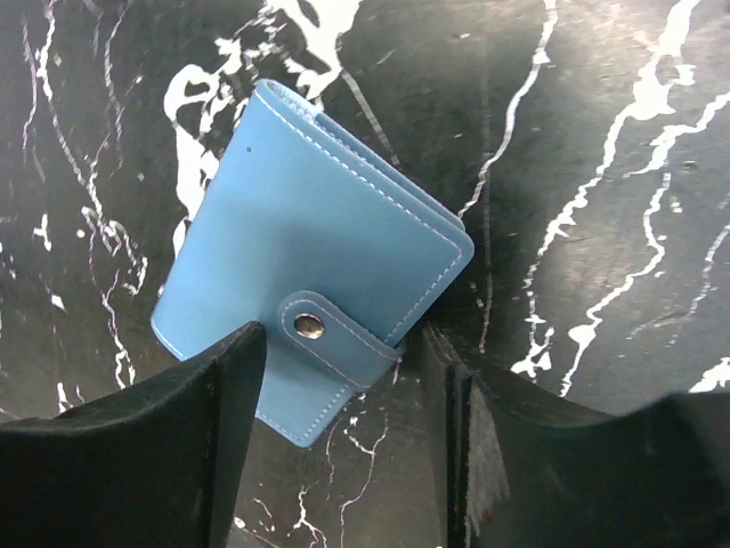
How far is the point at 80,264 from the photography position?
19.0 centimetres

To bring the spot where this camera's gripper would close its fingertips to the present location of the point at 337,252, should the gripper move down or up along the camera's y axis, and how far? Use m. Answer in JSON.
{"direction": "up", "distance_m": 0.024}

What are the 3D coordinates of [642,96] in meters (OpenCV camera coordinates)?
(0.070, -0.046, 0.112)

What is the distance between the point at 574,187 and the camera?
4.91 inches

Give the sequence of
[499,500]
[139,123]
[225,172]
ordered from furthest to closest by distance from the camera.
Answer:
[139,123] > [225,172] > [499,500]

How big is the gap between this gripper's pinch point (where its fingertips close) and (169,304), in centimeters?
6.4

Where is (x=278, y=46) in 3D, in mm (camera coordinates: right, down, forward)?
(-26, -68, 132)

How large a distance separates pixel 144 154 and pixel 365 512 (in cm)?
17.5

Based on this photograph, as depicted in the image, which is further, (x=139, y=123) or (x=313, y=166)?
(x=139, y=123)

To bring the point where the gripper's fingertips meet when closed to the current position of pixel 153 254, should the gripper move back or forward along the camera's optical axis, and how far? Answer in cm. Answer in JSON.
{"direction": "forward", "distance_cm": 2.7}

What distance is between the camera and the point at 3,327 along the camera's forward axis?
223 millimetres

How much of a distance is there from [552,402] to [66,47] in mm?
183

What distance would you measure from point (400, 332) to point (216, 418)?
6.2 cm

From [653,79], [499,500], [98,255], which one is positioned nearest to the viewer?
[499,500]

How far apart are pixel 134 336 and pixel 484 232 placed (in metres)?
0.157

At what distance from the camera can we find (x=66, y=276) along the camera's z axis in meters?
0.195

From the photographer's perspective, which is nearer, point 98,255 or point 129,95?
point 129,95

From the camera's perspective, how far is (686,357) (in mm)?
134

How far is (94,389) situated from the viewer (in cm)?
22.2

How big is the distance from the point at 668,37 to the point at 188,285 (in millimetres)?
154

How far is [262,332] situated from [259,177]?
0.047 meters

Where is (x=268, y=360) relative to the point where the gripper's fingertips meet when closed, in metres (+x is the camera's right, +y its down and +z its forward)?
(-0.025, 0.011, 0.005)

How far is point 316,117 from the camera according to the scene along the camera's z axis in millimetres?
131

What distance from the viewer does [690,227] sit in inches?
4.74

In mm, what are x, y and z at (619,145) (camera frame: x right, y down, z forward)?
(67, -35, 117)

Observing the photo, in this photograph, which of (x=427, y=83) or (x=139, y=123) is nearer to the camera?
(x=427, y=83)

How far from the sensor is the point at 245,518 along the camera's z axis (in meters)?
0.230
